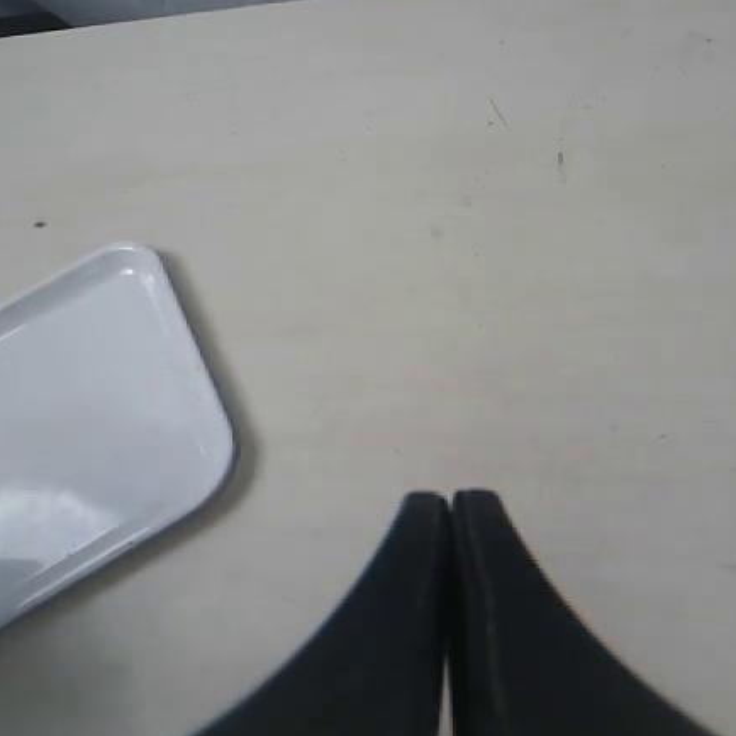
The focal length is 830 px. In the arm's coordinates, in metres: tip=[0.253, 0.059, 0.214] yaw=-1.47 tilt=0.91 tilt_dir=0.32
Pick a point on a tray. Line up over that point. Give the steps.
Tray: at (75, 424)
Where the gripper would land: (607, 721)
Offset right in the image ≈ -0.273 m
Offset up in the image ≈ 0.149 m
Image right, in the arm's axes = (cos(yaw), sin(yaw)) = (cos(-1.47), sin(-1.47)) = (0.101, -0.995)
Image up, in the arm's axes = (-sin(yaw), cos(yaw)) = (0.995, 0.101)
Move = offset right * image right + offset up * image up = -0.273 * (0.101, -0.995) + 0.149 * (0.995, 0.101) = (0.121, 0.287) m
New position = tip + move = (0.253, 0.059) + (0.121, 0.287) = (0.374, 0.346) m
Length of the move = sqrt(0.121^2 + 0.287^2) = 0.311 m
Already lined up (within 0.02 m)? 0.311 >= 0.02, so no
